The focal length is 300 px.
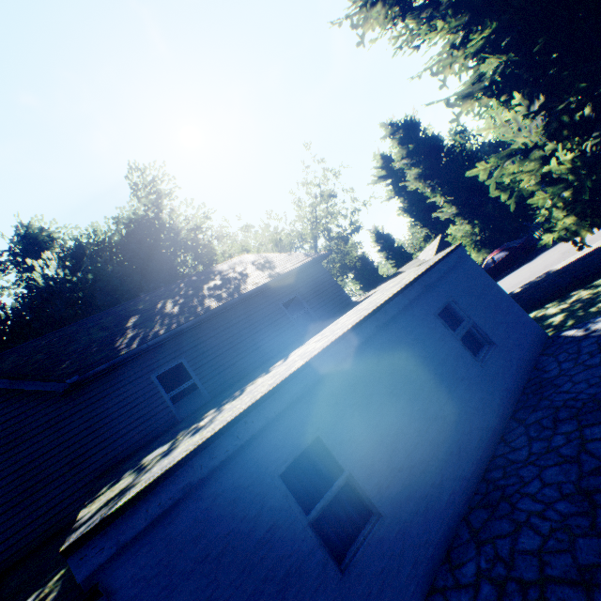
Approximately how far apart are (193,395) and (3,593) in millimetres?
13728

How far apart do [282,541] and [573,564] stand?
126 inches

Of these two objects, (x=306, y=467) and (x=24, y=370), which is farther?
(x=24, y=370)

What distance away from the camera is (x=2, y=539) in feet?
20.5

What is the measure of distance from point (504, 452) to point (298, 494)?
3.88 meters

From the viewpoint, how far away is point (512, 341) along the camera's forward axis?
24.8 ft

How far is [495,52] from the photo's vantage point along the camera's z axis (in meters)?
7.34

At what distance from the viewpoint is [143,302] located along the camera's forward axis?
13781 mm

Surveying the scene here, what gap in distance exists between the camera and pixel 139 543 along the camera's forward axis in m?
3.33

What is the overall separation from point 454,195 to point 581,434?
78.9 feet

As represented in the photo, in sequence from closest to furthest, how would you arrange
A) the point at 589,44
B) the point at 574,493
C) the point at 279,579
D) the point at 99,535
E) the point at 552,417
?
the point at 99,535 → the point at 279,579 → the point at 574,493 → the point at 552,417 → the point at 589,44

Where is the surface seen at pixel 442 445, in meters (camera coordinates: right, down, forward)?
(2.53, 2.58, 5.34)

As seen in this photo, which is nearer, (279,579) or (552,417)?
(279,579)

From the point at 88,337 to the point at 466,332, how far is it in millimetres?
12335

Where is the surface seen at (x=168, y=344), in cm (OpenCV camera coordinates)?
(-413, 137, 941)

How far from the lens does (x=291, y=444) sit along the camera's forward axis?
4430 millimetres

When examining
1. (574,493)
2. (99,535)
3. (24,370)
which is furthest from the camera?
(24,370)

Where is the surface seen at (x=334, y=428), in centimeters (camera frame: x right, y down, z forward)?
(55, 204, 479)

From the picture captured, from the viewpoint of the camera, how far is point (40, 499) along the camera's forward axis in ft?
22.1

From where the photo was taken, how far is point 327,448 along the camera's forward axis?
4879 millimetres

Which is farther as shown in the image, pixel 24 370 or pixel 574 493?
pixel 24 370

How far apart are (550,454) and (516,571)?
1.93m

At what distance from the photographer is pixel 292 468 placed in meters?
4.58
